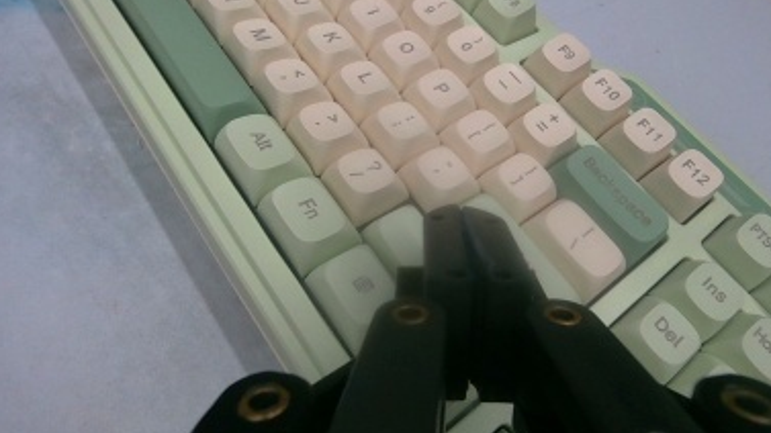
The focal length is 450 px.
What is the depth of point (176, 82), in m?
0.124
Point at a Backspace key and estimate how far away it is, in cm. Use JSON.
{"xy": [614, 199], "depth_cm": 12.5}
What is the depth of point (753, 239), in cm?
12.6
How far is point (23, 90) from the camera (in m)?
0.137
